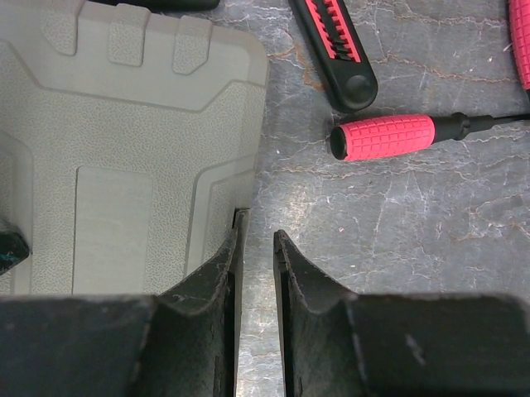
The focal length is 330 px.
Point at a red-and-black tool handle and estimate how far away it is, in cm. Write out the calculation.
Location: (346, 74)
Edges: (314, 59), (359, 41)
Apparent span = √((359 - 314)² + (59 - 41)²) = 48 px
Actual span ≈ 2.5 cm
Depth = focal length × actual span / apparent span = 330 × 2.5 / 48 = 17.2 cm
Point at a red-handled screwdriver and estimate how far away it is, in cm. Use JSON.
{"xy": [389, 136], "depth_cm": 17.2}
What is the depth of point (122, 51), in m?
0.130
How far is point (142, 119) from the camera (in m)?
0.137
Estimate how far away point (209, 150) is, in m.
0.142
